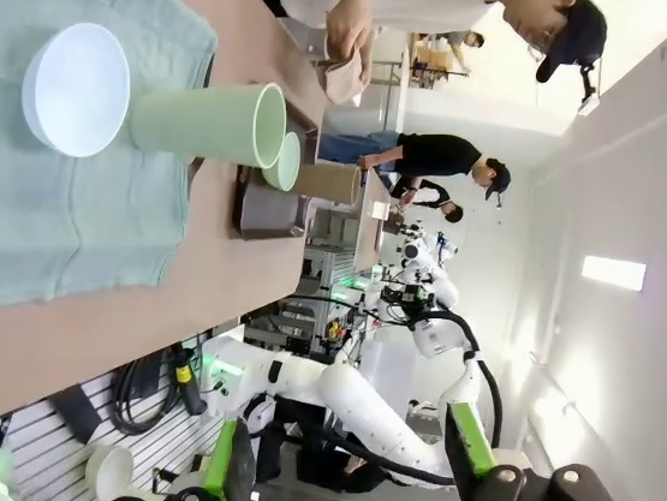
### How much distance separates the camera from the blue bowl at 76,88? Measure in centimetres.
32.5

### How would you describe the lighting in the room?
Bright artificial lighting

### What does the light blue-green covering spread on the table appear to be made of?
Woven fabric

### Relative to point 31,27, how far back does point 216,120 sit? Measure in centimetres.
12.8

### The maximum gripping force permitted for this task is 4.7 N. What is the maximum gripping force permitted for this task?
4.7 N

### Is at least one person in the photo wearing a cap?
Yes

